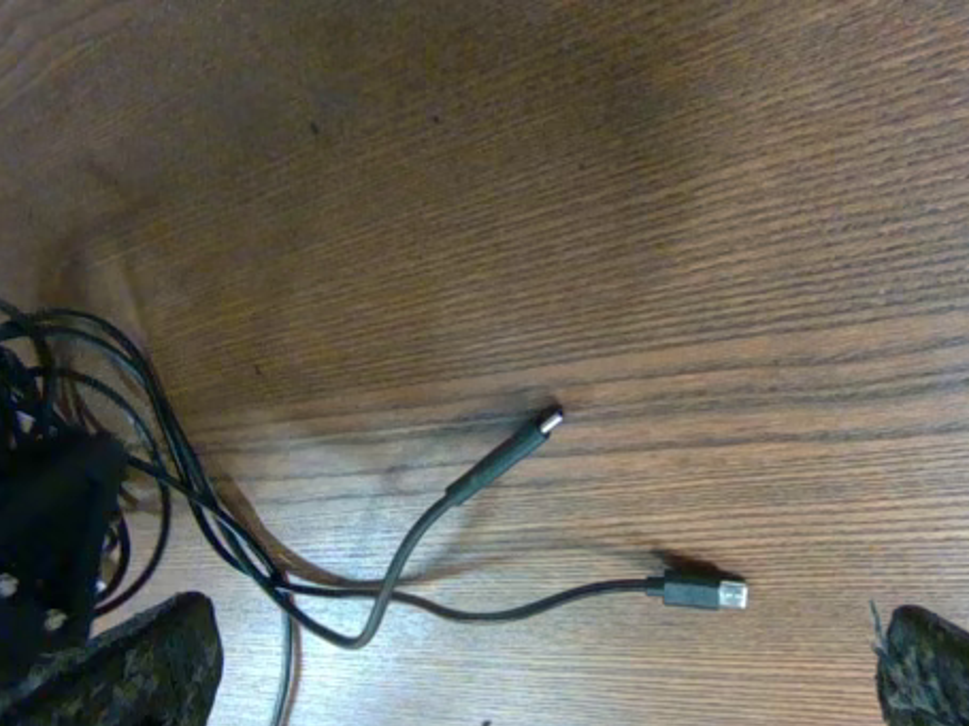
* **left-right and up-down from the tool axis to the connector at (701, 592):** right: 4.1 centimetres, then down: 6.4 centimetres
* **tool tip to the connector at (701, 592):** 11.1 centimetres
